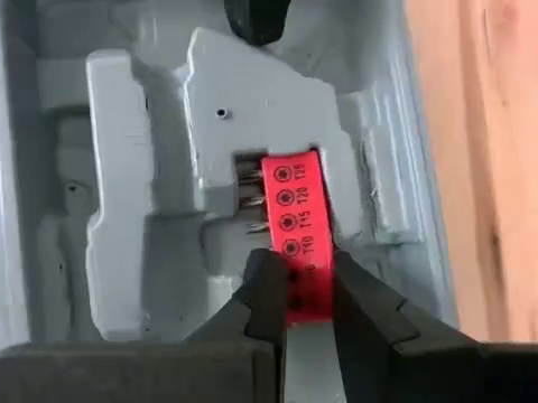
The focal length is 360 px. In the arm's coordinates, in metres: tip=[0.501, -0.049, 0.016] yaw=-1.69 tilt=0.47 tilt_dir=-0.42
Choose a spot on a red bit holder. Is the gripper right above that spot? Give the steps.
Red bit holder: at (296, 224)
Where the gripper would land: (296, 266)
Offset right in the image ≈ -0.005 m
Offset up in the image ≈ 0.013 m
Image right, in the arm's axes = (cos(yaw), sin(yaw)) = (cos(-1.69), sin(-1.69)) = (-0.119, -0.993)
Image up, in the arm's axes = (-sin(yaw), cos(yaw)) = (0.993, -0.119)
Move = offset right × image right + offset up × image up = -0.005 × (-0.119, -0.993) + 0.013 × (0.993, -0.119) = (0.014, 0.003) m
Goal = tip + move = (0.501, -0.049) + (0.014, 0.003) = (0.515, -0.046) m
Distance to move = √(0.014² + 0.003²) = 0.014 m
Lined up (within 0.02 m)? 0.014 < 0.02, so yes
